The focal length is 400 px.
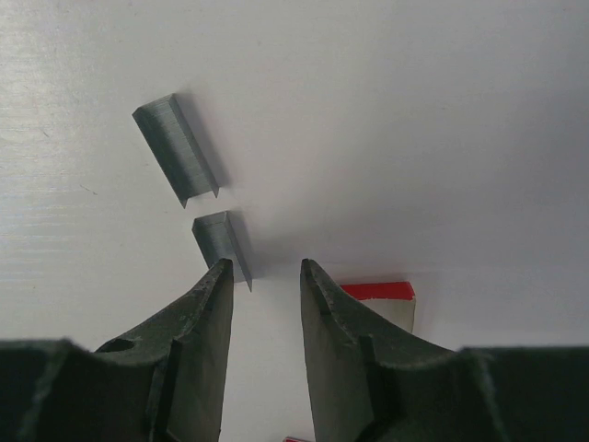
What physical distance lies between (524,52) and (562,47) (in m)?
0.01

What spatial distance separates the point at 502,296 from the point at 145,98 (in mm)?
162

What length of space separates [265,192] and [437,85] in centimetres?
6.5

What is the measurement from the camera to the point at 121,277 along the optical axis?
15.7cm

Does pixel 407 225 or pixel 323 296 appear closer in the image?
pixel 323 296

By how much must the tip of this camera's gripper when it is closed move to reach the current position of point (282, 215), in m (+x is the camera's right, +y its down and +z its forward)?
(0.007, -0.019, -0.003)

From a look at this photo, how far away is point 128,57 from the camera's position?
11.4 centimetres

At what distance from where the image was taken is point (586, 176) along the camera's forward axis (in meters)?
0.14

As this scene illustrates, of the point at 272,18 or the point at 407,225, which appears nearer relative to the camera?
the point at 272,18

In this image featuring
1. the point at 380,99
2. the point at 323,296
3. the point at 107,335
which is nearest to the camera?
the point at 323,296

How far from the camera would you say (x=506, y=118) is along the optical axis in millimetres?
132

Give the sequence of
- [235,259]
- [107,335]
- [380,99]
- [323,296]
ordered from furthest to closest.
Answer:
[107,335] > [235,259] > [380,99] > [323,296]

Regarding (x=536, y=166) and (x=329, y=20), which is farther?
(x=536, y=166)

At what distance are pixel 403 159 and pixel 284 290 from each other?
71mm

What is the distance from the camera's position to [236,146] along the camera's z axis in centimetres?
13.1

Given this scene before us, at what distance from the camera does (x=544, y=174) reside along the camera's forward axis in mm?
144

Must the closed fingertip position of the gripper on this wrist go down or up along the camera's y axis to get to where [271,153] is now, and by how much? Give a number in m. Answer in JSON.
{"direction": "up", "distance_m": 0.040}

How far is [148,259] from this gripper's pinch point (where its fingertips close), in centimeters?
4.7

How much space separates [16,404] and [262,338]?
0.16 metres

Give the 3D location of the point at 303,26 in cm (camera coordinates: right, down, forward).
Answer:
(0.2, -5.6, 11.3)

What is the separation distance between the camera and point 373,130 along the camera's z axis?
13.1 cm

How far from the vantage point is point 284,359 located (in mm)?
189

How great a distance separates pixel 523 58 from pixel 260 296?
124 mm

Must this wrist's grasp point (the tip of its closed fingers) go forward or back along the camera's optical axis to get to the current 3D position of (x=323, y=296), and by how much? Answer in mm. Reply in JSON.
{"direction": "back", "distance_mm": 46}

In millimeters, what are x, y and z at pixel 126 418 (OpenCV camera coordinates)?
(-19, 22, 43)

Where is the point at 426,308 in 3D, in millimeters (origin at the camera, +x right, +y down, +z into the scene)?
(57, 38, 176)

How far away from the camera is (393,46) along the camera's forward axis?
4.63 inches
